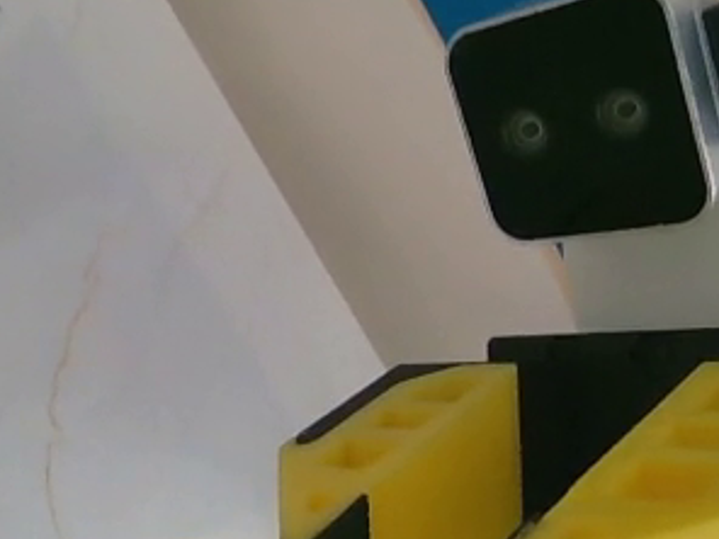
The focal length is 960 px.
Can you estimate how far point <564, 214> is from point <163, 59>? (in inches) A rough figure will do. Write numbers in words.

Seventeen inches.

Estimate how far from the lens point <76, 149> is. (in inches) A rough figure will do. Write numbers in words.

Eighteen inches.

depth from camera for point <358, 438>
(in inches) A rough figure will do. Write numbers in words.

Six inches.

